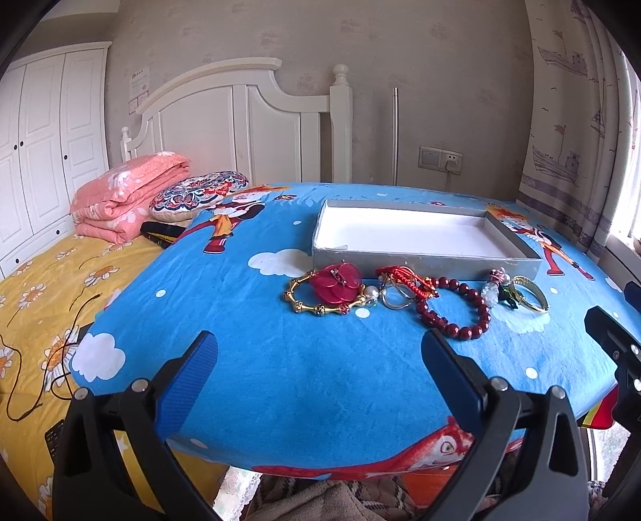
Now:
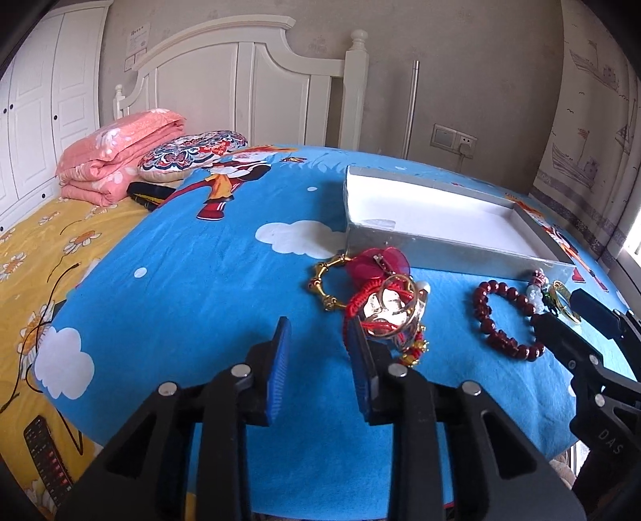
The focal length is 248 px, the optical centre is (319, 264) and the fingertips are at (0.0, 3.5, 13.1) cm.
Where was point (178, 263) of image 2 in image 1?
[189, 285]
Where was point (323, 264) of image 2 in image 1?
[295, 280]
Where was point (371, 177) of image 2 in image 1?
[349, 207]
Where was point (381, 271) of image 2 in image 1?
[336, 281]
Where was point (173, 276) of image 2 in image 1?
[186, 294]
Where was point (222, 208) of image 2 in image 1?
[223, 243]
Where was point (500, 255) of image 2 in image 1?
[455, 259]
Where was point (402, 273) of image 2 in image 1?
[354, 281]
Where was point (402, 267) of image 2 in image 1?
[354, 277]
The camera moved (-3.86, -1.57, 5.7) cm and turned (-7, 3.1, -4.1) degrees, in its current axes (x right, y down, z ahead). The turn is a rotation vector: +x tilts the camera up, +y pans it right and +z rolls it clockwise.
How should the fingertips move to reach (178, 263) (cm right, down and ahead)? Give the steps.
Match in image 1: (189, 285)
Lens distortion: too large to triangulate
Depth ~ 18.2 cm
Right of the camera ~ -11.8 cm
Down from the camera ~ -0.1 cm
From the fingertips = (right, down, depth) - fingertips = (-11.8, -0.1, 18.2) - (0.0, 3.5, 13.1) = (-11.8, -3.6, 5.1) cm
Between the fingers? no
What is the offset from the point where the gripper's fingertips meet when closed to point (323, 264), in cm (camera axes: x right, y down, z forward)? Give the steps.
Match in image 1: (295, 280)
Lens distortion: small
Corrected for the turn = (295, 280) rotated by (7, -3.1, 4.1) degrees = (281, 247)
Shift in x = 281 - 323 = -42 px
Pixels from centre = 281 - 319 = -38 px
Depth = (focal length * move right - pixels from centre * move ahead) / shift = (248 * (-3.86) - (-38) * 5.7) / (-42) = (-957.28 - (-216.6)) / (-42) = -740.68 / (-42) = 17.6 cm
Right of the camera = (x - centre x) * depth / focal length = (323 - 319) * 17.6 / 248 = 0.3 cm
Down from the camera = (y - centre y) * depth / focal length = (264 - 264) * 17.6 / 248 = 0.0 cm
From the fingertips = (right, down, depth) - fingertips = (0.3, 0.0, 17.6) - (0.0, 3.5, 13.1) = (0.3, -3.5, 4.5) cm
Between the fingers? no
